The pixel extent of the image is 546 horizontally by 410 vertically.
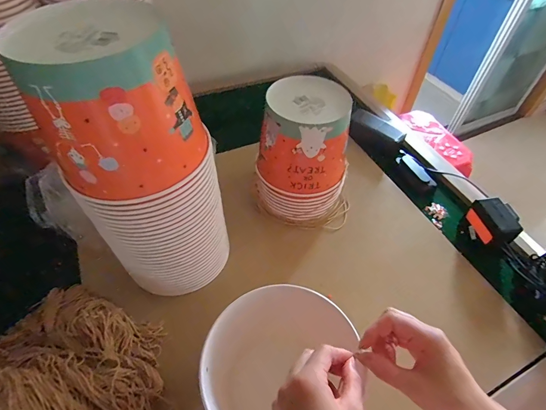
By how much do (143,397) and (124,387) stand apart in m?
0.024

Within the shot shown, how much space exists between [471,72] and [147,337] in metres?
2.701

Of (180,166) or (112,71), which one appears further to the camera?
(180,166)

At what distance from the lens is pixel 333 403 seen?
9.60 inches

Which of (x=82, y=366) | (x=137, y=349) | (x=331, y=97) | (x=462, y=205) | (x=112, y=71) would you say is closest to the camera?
(x=112, y=71)

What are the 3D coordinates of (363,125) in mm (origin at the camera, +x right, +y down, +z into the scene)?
(205, -179, 714)

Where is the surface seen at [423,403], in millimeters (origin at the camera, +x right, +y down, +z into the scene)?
(131, 172, 269)

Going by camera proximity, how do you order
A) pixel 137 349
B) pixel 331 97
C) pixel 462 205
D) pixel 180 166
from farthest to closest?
pixel 462 205 > pixel 331 97 > pixel 137 349 > pixel 180 166

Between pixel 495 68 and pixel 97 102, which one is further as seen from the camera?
pixel 495 68

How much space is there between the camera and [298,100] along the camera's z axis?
49.2 centimetres

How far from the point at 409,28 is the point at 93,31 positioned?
128.1 centimetres

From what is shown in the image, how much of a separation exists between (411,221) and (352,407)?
43.9cm

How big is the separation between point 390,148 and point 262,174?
0.322 m

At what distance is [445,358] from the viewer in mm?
274

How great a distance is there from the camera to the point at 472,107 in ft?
6.685

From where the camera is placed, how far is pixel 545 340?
0.463 meters

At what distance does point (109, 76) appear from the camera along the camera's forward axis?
0.250 metres

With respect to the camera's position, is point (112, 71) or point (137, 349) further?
point (137, 349)

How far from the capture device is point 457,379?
10.53 inches

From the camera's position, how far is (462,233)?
58.2cm

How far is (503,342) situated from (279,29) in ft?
3.695

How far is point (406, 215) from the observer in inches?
24.43

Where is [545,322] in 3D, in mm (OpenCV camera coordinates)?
(416, 179, 467)
